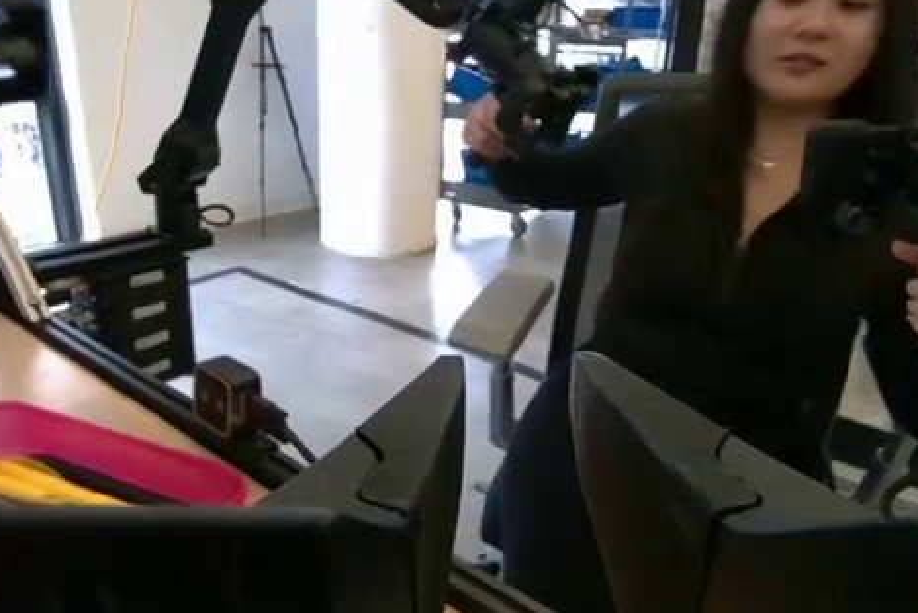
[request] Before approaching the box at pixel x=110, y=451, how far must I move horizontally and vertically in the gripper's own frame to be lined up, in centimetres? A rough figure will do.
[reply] Left by 23 cm; down by 20 cm.
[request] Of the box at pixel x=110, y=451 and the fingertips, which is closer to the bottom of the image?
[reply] The box at pixel x=110, y=451.
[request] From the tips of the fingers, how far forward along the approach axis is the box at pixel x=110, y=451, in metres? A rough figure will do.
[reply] 0.25 m.
